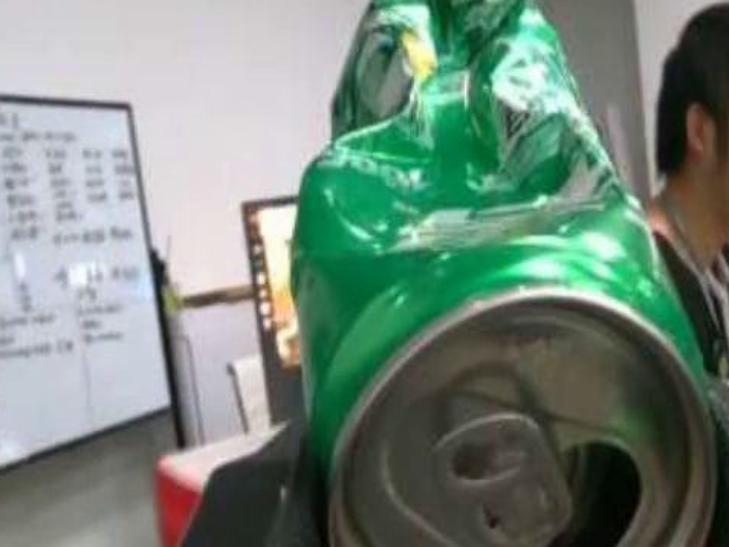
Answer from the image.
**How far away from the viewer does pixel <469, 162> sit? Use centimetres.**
Depth: 12 cm.

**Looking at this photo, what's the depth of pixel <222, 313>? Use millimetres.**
Roughly 3090 mm.

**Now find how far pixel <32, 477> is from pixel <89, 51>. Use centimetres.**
It comes to 117 cm.

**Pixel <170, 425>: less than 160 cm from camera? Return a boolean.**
False

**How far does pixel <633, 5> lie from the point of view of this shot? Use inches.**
The depth is 223 in.

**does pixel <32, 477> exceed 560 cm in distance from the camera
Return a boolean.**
False

